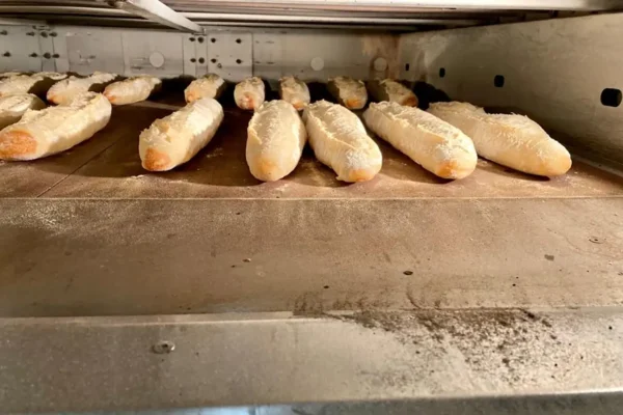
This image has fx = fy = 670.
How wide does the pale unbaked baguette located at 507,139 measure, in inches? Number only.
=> 2.9
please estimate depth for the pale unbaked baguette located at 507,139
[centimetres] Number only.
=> 96.4
